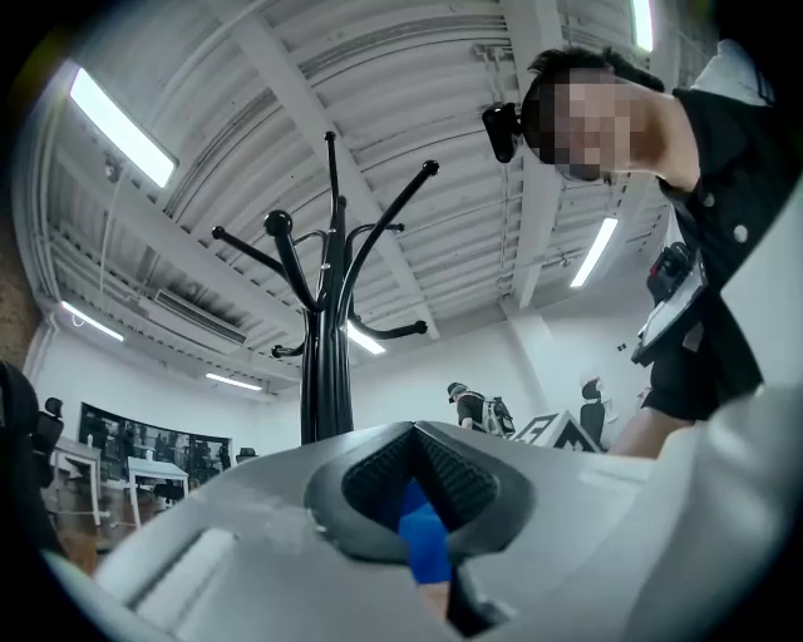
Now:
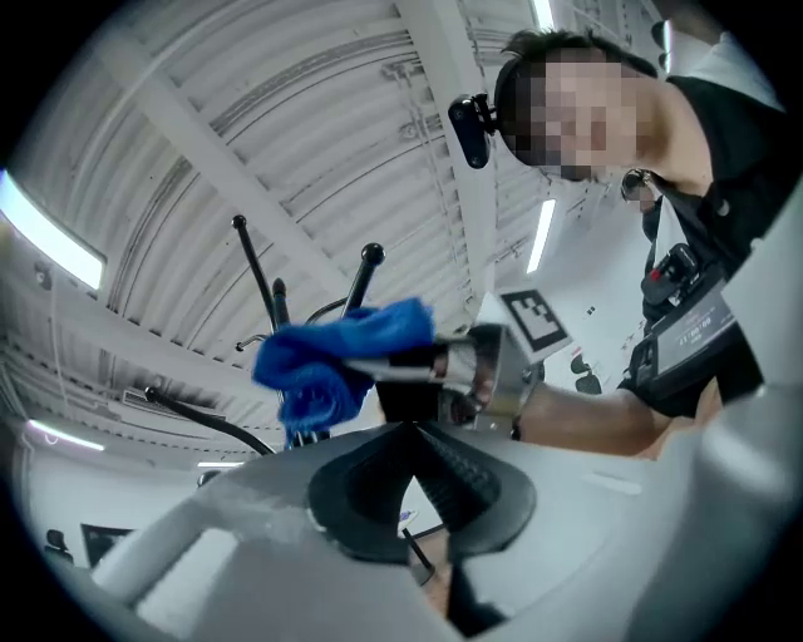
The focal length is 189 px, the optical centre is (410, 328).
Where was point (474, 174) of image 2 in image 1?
[543, 170]
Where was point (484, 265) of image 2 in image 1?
[530, 264]
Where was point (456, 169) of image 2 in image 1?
[525, 161]
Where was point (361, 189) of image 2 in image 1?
[429, 156]
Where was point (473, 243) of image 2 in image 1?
[526, 239]
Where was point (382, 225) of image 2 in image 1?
[439, 195]
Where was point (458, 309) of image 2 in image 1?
[491, 302]
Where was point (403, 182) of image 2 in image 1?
[471, 159]
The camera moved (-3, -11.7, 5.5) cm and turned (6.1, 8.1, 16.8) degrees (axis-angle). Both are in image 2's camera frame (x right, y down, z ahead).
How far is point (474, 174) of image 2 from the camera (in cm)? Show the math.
Match in image 1: (543, 170)
Lens distortion: too large to triangulate
Depth by eye ~ 136.8 cm
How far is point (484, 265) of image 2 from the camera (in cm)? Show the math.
Match in image 1: (530, 264)
Lens distortion: too large to triangulate
Depth by eye ~ 232.3 cm
